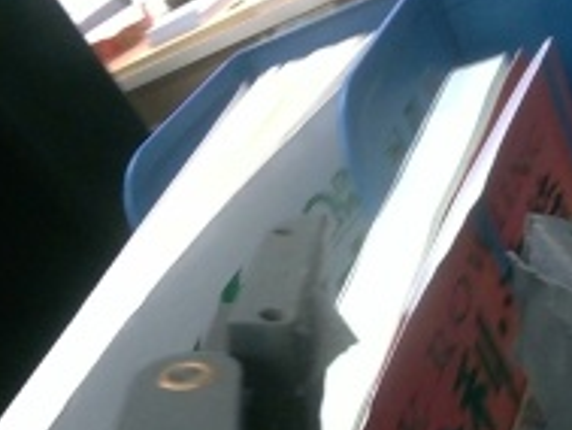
> Give the pixel coordinates of a red-covered book.
(482,416)
> Determine whether point (31,140) is positioned farther from the camera than point (455,1). Yes or no?
yes
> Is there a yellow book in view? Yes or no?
no
